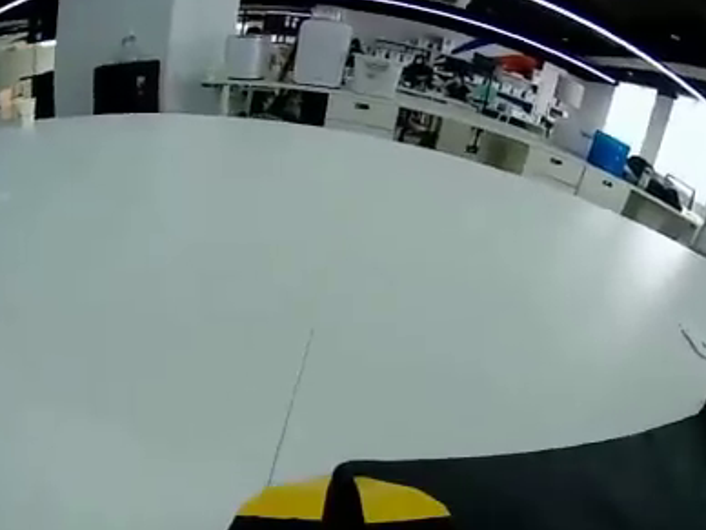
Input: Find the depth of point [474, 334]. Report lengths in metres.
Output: About 0.290 meters from the camera.
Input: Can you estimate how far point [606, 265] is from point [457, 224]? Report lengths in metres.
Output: Somewhere around 0.268 meters.
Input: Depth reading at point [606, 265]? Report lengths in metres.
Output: Somewhere near 0.516 meters.
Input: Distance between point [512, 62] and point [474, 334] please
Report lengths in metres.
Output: My estimate is 6.574 meters.
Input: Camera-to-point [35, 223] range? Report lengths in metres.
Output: 0.336 meters from the camera.
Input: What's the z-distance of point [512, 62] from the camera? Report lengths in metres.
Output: The depth is 5.299 meters.
